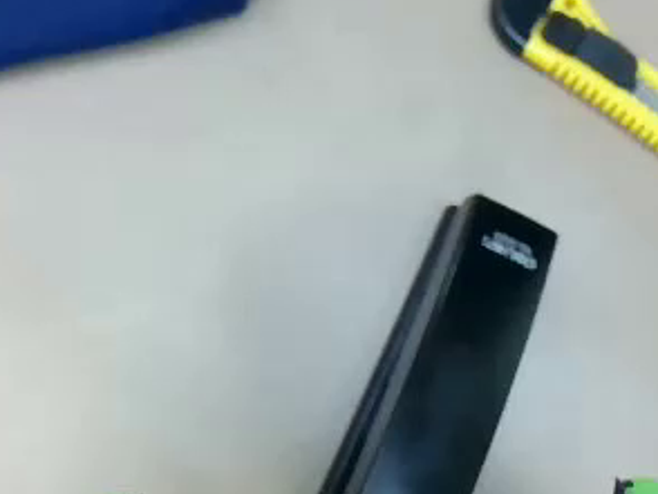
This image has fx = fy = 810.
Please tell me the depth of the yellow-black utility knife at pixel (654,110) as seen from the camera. 10.4 in.
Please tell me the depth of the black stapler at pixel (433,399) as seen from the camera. 8.1 in.
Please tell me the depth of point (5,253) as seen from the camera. 9.4 in.
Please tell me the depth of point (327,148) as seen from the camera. 10.1 in.
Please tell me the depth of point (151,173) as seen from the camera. 9.8 in.
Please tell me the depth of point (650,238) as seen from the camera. 10.4 in.
